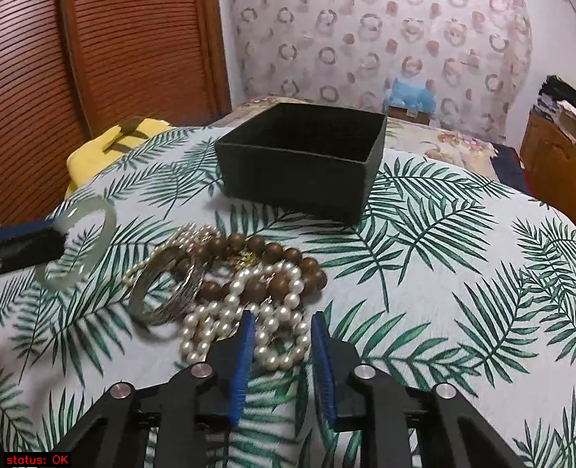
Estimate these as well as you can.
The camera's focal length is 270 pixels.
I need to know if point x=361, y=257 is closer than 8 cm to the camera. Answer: nope
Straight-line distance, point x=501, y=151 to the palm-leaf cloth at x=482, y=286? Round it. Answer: 133 cm
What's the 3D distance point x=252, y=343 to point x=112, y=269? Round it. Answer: 16 cm
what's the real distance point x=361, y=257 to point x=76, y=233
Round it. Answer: 30 cm
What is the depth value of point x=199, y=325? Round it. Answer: 14 cm
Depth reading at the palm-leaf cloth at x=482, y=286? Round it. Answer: 16 cm
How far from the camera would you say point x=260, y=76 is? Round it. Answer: 200 cm
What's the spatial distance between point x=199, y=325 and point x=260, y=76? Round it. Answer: 233 cm
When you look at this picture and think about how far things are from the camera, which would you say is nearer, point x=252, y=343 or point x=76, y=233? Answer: point x=252, y=343
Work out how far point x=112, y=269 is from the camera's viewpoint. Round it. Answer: 19 cm
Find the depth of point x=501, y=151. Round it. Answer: 99 cm
